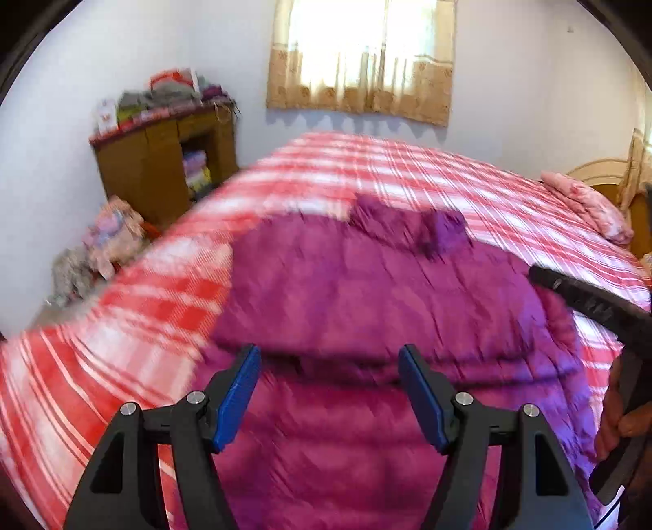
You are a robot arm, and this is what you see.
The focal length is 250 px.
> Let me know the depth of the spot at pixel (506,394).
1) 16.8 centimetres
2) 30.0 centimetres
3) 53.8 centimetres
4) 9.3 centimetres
1) 16.8 centimetres
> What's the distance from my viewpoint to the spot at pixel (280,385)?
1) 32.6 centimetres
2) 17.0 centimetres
2) 17.0 centimetres
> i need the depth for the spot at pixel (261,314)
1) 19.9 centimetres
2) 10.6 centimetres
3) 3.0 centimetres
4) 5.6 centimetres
1) 19.9 centimetres
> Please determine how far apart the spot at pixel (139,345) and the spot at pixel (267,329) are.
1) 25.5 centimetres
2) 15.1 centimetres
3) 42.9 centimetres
2) 15.1 centimetres
